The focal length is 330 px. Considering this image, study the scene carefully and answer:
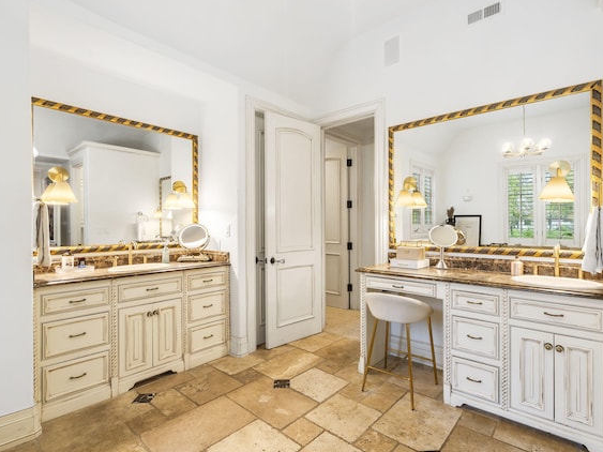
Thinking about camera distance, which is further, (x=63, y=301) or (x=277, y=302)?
(x=277, y=302)

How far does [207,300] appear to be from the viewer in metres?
3.12

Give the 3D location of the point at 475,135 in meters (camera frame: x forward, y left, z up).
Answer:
(2.65, -1.44, 0.75)

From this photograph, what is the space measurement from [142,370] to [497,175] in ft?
10.6

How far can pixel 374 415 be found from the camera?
217cm

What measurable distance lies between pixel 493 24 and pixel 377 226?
192 cm

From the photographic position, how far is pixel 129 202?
10.4 ft

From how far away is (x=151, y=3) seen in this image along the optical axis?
2.47 metres

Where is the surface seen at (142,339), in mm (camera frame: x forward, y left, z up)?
(2681, 1276, -913)

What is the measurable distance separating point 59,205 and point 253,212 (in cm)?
159

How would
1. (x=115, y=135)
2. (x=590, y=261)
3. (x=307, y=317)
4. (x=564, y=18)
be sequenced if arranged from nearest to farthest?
(x=590, y=261) → (x=564, y=18) → (x=115, y=135) → (x=307, y=317)

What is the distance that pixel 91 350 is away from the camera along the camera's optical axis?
2395 mm

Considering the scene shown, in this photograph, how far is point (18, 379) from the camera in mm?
2025

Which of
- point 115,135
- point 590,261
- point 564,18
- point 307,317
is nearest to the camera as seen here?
point 590,261

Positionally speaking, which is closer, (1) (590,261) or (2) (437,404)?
(1) (590,261)

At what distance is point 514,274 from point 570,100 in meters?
1.28

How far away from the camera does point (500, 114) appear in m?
2.51

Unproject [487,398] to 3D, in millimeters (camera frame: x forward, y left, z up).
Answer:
(2104, -1233, -1143)

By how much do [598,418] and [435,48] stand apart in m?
2.90

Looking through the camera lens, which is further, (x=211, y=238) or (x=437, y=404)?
(x=211, y=238)

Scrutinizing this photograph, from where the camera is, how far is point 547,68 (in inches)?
90.2

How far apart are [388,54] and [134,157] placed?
268 centimetres

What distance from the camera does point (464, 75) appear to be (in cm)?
270
